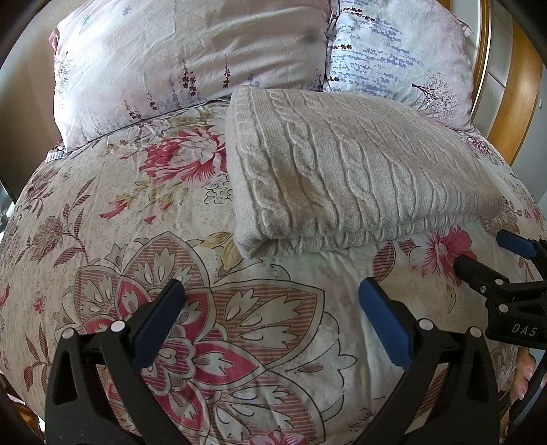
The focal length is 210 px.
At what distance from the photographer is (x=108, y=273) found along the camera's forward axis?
111mm

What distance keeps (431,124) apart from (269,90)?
0.188 m

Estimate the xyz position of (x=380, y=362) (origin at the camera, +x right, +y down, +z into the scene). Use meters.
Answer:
(0.054, 0.070, 0.077)

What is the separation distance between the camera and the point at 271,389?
0.074 m

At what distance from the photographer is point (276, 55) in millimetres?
236

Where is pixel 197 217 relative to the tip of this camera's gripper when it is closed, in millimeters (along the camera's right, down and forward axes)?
(-52, -39, 9)

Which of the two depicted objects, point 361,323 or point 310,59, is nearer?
point 361,323

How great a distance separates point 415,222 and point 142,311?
0.165 m

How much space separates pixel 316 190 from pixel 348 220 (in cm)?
2.4

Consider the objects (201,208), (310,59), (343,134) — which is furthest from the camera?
(310,59)

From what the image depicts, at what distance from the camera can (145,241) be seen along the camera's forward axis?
12.8 cm

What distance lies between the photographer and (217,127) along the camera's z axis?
228 millimetres

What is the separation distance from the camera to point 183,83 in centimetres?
23.0

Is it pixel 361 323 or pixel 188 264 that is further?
pixel 188 264

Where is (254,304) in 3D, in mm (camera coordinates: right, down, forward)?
(-9, 42, 102)

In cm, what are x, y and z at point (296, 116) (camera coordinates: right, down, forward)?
(1.6, -7.1, 12.7)

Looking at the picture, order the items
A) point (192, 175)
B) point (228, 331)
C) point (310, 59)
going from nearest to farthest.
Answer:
point (228, 331), point (192, 175), point (310, 59)

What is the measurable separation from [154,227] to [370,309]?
0.148 metres

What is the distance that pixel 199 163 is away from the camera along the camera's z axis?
18.3 centimetres

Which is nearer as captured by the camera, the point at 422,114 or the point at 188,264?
the point at 188,264

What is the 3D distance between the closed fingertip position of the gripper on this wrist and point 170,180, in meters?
0.122

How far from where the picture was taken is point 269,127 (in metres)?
0.117

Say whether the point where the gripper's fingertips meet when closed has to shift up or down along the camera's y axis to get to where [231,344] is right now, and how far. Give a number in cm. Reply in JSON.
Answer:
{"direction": "down", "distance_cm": 2.4}

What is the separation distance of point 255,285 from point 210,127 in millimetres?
202

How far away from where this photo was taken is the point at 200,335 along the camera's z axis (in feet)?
0.301

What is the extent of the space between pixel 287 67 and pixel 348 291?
0.310m

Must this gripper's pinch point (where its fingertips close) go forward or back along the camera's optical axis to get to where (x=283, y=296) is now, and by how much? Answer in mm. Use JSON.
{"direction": "back", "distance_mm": 26}
